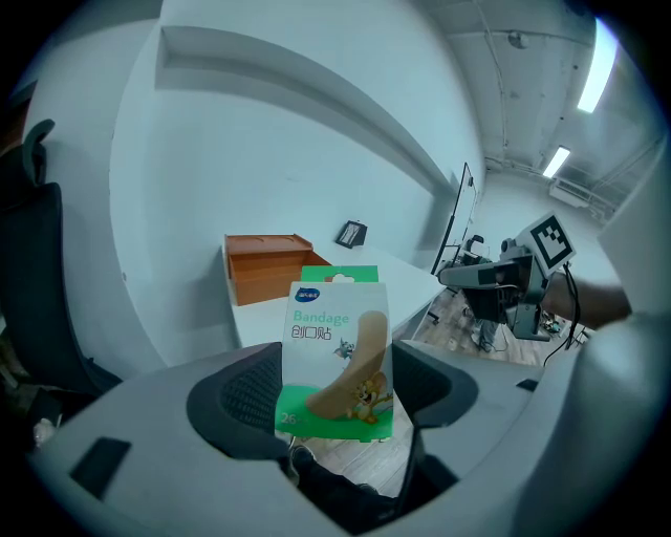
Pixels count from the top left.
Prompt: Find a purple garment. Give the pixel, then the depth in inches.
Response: Not visible.

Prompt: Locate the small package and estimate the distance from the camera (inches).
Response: (336, 347), 3.5in

